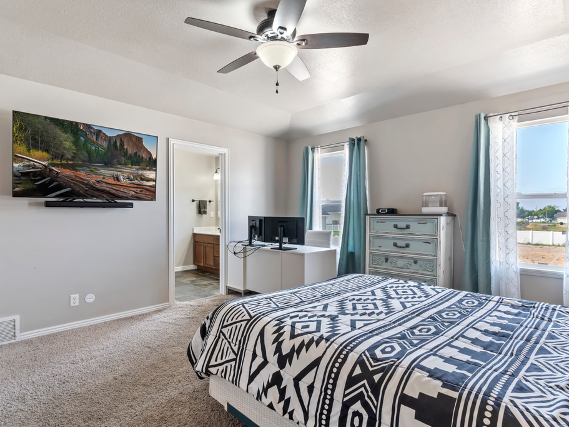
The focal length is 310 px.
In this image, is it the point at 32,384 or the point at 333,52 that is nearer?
the point at 32,384

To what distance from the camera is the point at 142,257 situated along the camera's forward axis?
3.80 m

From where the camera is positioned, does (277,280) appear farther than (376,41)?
Yes

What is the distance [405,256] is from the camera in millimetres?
3651

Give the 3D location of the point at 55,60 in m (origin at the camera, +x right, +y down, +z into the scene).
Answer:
(-2.10, -1.41, 2.87)

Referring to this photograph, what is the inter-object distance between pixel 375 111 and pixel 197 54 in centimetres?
241

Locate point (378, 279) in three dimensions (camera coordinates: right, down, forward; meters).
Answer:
(0.75, 0.53, 2.52)

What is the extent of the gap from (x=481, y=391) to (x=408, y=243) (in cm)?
280

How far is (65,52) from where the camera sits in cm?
282

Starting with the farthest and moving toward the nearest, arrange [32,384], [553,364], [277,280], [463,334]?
[277,280], [32,384], [463,334], [553,364]

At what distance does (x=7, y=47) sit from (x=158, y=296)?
289 centimetres

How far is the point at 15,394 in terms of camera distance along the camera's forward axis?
2.07 meters

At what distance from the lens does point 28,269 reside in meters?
3.00

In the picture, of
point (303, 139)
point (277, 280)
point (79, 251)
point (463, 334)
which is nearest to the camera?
point (463, 334)

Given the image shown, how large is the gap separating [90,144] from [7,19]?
46.2 inches

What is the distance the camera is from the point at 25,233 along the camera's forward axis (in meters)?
2.98

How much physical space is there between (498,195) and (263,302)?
295cm

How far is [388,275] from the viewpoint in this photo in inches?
148

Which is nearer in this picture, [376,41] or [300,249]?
[376,41]

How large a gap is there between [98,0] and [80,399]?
8.92 ft

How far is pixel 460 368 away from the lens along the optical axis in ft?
3.58

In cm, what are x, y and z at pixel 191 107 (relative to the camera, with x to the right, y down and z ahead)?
(-119, -135, 401)

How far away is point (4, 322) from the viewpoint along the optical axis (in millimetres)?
2859
